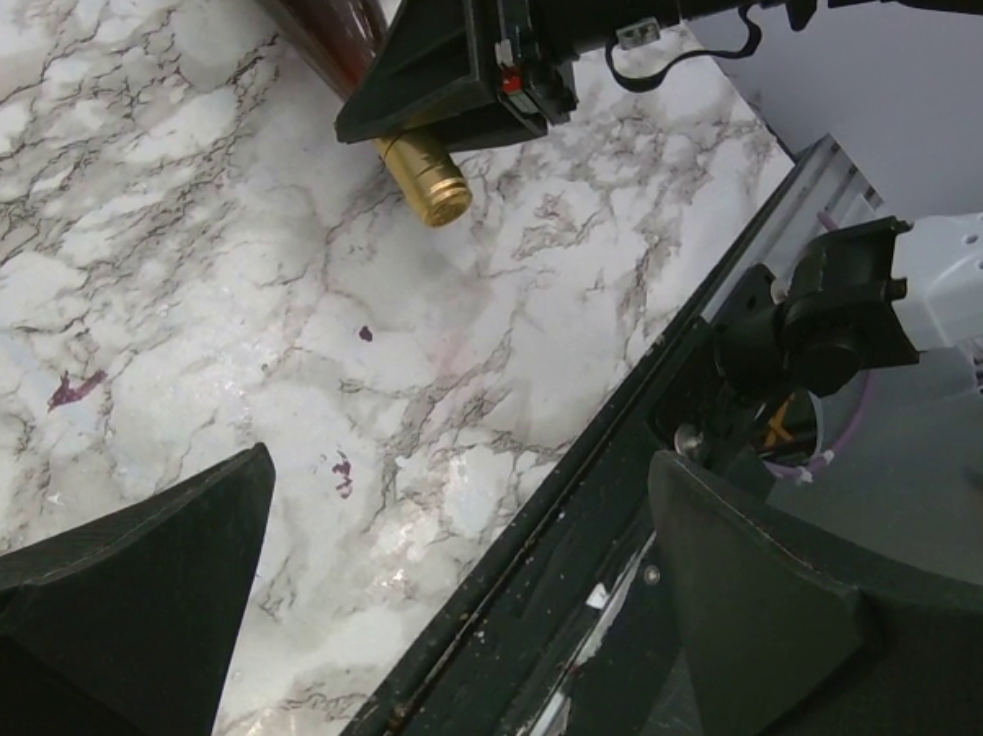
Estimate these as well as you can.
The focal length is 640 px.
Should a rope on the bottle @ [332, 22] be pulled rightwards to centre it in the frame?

yes

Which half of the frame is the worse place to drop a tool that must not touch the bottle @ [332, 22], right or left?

left

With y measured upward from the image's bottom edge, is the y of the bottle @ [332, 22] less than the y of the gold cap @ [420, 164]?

no

